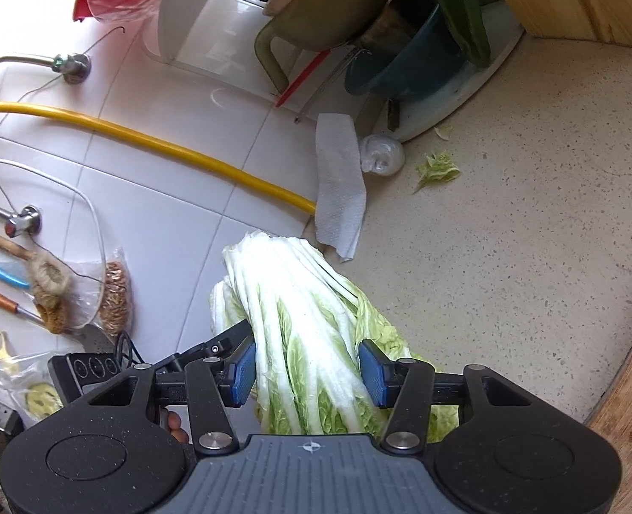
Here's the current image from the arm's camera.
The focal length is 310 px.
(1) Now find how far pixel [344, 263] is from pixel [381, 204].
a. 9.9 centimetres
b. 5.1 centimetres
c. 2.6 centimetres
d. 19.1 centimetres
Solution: a
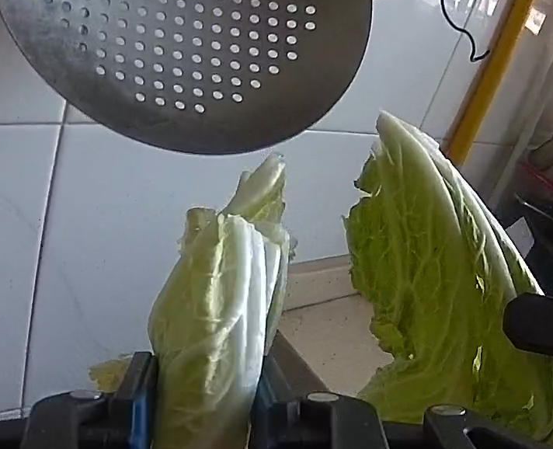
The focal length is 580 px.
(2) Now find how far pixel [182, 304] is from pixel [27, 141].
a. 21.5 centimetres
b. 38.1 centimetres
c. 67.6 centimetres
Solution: a
